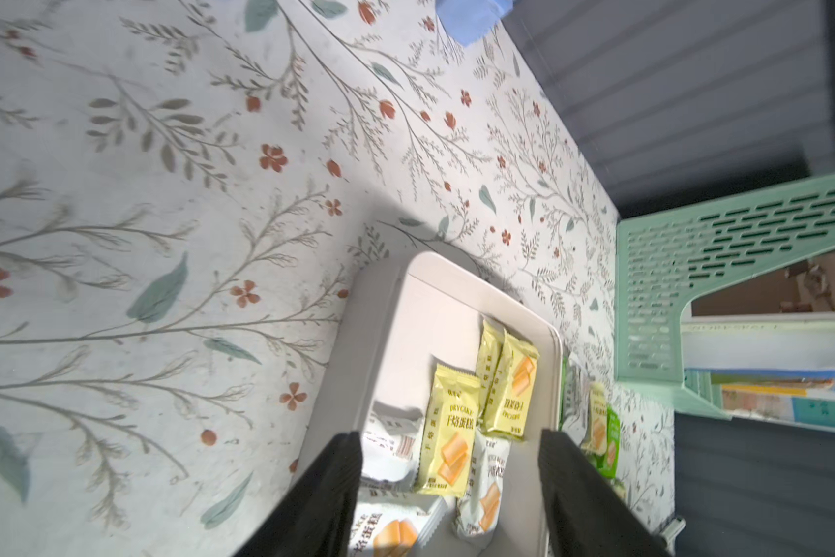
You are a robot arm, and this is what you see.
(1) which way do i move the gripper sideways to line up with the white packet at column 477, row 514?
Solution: right
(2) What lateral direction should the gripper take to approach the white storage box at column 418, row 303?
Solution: left
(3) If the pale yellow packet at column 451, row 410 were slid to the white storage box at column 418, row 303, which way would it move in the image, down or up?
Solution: up
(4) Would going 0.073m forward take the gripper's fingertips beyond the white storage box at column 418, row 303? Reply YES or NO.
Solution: NO
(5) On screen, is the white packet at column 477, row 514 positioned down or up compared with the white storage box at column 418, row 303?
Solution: down
